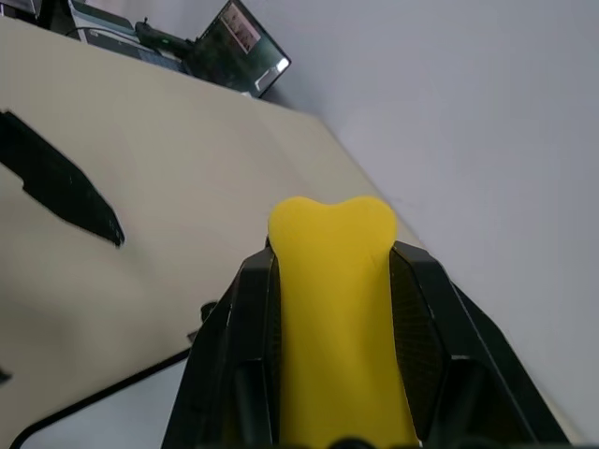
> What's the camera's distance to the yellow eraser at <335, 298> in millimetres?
86 mm
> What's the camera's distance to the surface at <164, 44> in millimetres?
873 mm
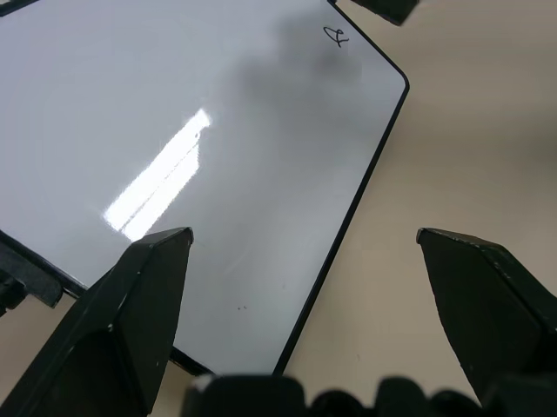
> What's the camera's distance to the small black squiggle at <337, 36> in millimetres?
248 mm
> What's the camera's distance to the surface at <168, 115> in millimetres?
171 mm
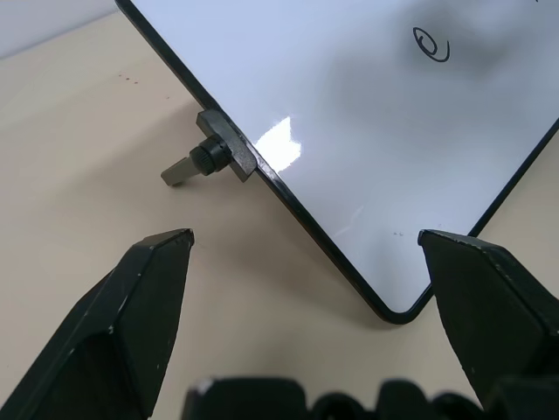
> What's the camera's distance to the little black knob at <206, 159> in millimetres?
125 mm
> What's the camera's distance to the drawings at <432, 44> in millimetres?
170 mm
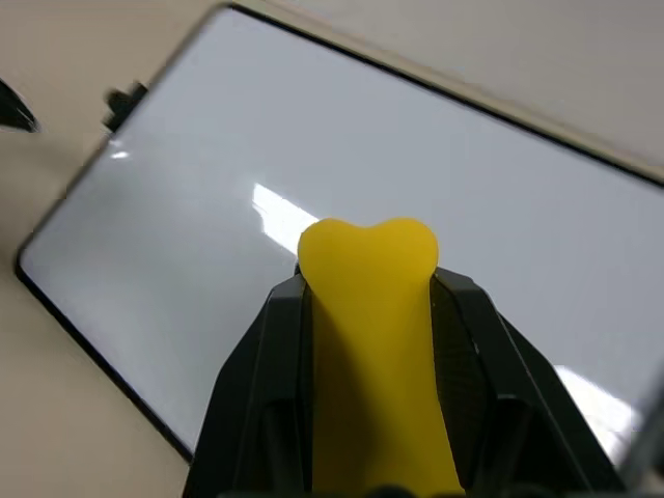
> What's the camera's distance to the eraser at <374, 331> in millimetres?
89 mm
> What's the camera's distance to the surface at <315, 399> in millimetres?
87 mm
